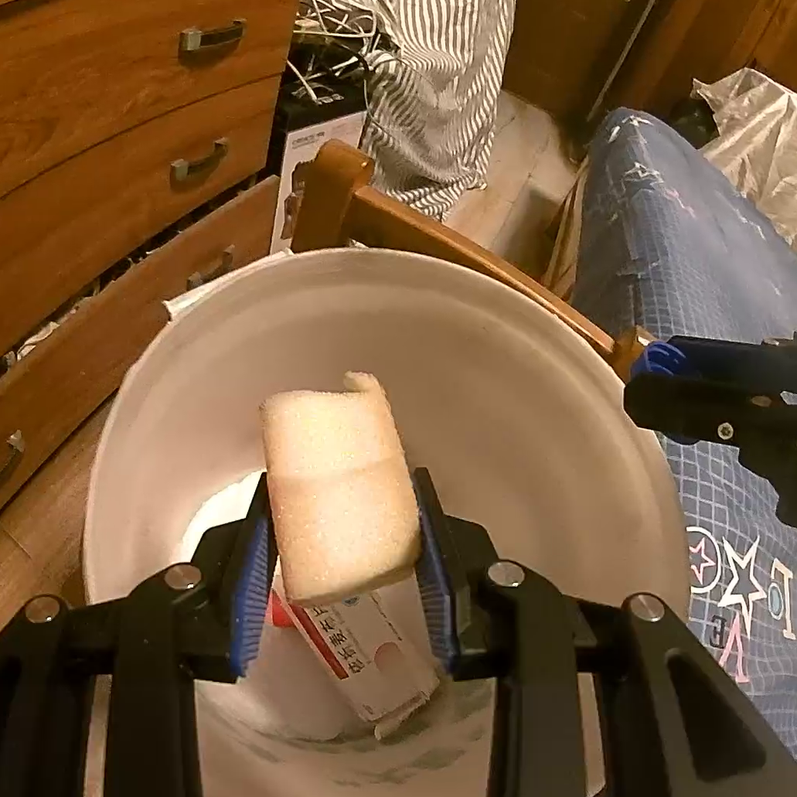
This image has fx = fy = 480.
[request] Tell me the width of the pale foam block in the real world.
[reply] That'd be about 1.3 inches.
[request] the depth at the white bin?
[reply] The depth is 9.0 inches.
